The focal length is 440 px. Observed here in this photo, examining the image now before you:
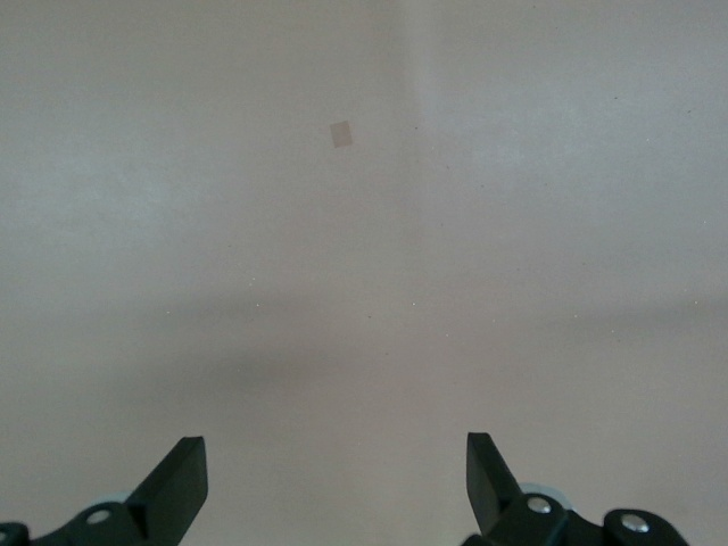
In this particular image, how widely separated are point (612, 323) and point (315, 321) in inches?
15.84

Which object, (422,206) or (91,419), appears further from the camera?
(91,419)

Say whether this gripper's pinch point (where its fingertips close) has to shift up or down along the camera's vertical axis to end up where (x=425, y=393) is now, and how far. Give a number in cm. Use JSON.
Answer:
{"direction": "down", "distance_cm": 9.9}

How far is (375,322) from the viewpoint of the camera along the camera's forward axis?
602 millimetres

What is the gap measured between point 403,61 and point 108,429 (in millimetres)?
656

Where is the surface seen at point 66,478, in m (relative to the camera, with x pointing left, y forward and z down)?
(0.452, 0.656, 0.301)

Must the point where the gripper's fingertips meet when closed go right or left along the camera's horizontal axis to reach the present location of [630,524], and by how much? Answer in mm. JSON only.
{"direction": "right", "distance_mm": 68}

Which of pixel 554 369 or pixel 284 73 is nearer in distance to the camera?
pixel 284 73

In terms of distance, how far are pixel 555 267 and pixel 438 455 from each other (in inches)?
12.21

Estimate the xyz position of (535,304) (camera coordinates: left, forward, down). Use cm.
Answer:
(-22.5, 59.1, 3.5)

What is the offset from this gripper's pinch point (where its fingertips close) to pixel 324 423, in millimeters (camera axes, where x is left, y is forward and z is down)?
(51, 465, 146)

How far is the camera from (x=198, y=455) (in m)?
0.148

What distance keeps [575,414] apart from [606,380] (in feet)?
0.212

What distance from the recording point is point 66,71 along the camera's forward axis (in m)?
0.561

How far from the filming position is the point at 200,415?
0.633 meters

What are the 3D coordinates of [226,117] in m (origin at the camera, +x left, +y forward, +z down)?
(0.181, 0.564, -0.206)

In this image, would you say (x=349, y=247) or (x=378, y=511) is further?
(x=378, y=511)

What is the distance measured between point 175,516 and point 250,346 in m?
0.499

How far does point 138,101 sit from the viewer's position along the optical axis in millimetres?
565

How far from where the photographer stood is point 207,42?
1.804 feet

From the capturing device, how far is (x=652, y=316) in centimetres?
58.9

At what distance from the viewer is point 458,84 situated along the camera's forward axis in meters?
0.549

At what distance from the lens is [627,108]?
0.547 metres

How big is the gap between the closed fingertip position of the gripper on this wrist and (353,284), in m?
0.434

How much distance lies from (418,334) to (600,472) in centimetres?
33.4
